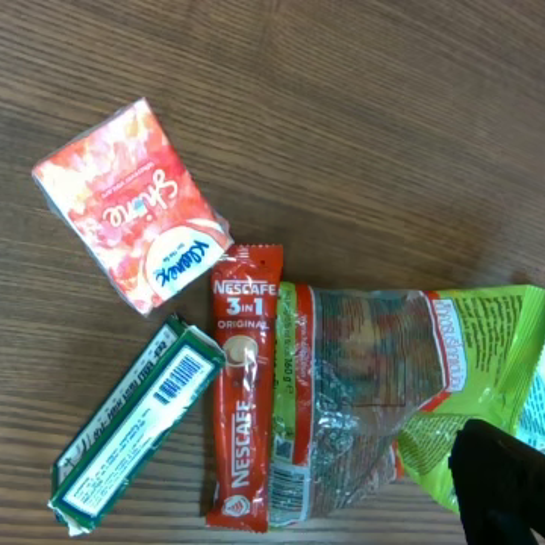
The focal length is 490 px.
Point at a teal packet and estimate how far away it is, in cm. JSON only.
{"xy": [177, 364], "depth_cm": 20.9}
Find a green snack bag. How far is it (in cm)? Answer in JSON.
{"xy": [494, 320], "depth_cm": 25.9}
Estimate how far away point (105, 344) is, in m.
0.231
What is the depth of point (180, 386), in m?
0.212
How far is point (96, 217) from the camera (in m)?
0.190
